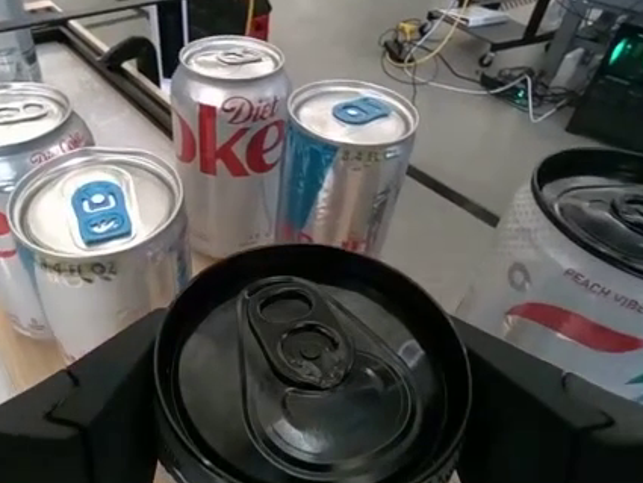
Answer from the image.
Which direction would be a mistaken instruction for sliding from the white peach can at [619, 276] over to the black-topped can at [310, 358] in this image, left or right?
Right.
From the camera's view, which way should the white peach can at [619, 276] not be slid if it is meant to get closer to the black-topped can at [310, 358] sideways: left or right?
Right.
